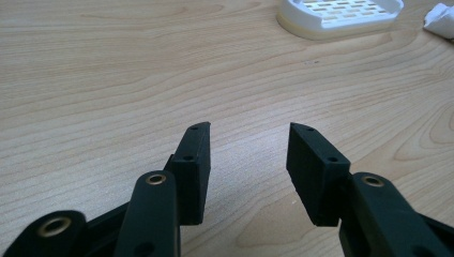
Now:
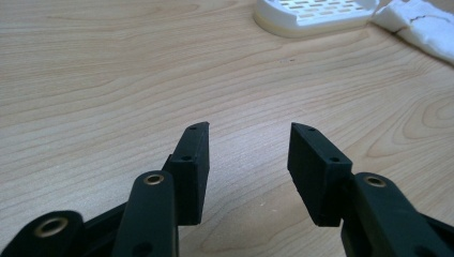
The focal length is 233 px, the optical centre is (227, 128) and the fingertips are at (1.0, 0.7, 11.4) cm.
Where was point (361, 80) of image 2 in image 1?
[385, 84]
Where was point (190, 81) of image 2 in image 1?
[218, 81]
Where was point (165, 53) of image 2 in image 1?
[193, 52]
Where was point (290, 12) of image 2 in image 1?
[315, 14]
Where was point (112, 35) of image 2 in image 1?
[142, 34]
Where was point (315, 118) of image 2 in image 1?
[341, 120]
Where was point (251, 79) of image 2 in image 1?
[277, 80]
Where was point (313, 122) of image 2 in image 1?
[339, 124]
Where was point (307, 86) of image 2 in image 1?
[332, 88]
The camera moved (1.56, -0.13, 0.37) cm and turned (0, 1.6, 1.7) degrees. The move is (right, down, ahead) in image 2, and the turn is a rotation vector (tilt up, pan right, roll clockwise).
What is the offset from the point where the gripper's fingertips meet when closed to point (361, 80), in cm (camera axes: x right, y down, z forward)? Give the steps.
Match in image 1: (385, 84)
Lens distortion: small, but the parallax is too slight for a reliable depth
Depth ≈ 21.7 cm
Right of the camera = (x − centre x) × depth / focal length = (361 − 227) × 21.7 / 233 = 12.5 cm
Down from the camera = (y − centre y) × depth / focal length = (80 − 128) × 21.7 / 233 = -4.5 cm
From the fingertips = (right, down, depth) − fingertips = (12.5, -4.5, 21.7) − (1.0, 0.7, 11.4) = (11.5, -5.2, 10.3) cm
Between the fingers? no
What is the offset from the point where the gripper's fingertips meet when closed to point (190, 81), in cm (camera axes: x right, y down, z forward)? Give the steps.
Match in image 1: (218, 81)
Lens distortion: small
Without the rotation = (218, 81) rotated by (0, -1.6, -1.7) degrees = (210, 81)
Disparity in x = 210 − 190 = 20 px
Pixels from centre = 210 − 227 = -17 px
Depth = (focal length × move right − pixels from centre × move ahead) / disparity = (233 × 1.56 − (-17) × 0.37) / 20 = (363.48 − (-6.29)) / 20 = 369.77 / 20 = 18.5 cm
Right of the camera = (x − centre x) × depth / focal length = (190 − 227) × 18.5 / 233 = -2.9 cm
Down from the camera = (y − centre y) × depth / focal length = (81 − 128) × 18.5 / 233 = -3.7 cm
From the fingertips = (right, down, depth) − fingertips = (-2.9, -3.7, 18.5) − (1.0, 0.7, 11.4) = (-3.9, -4.4, 7.1) cm
Between the fingers? no
